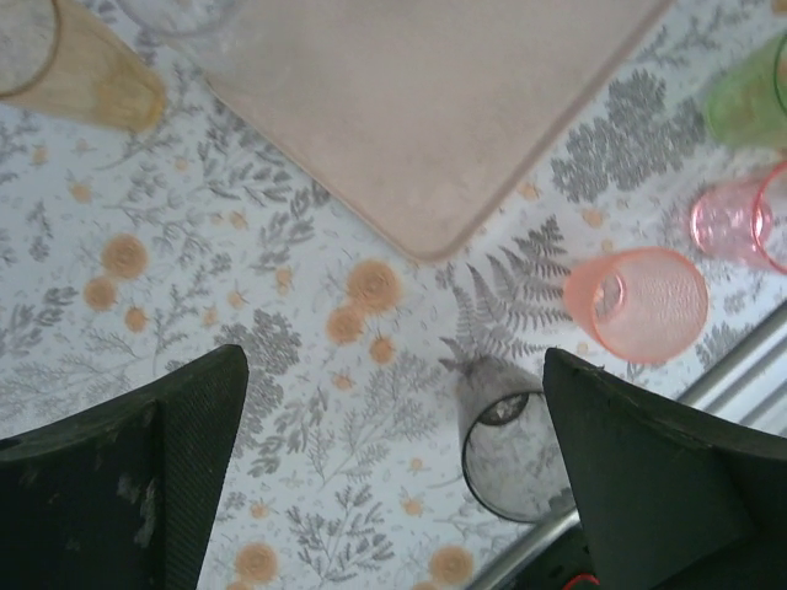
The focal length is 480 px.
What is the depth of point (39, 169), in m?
0.417
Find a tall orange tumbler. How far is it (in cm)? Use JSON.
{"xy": [637, 300], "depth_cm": 35.7}
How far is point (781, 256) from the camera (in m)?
0.401
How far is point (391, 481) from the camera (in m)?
0.434
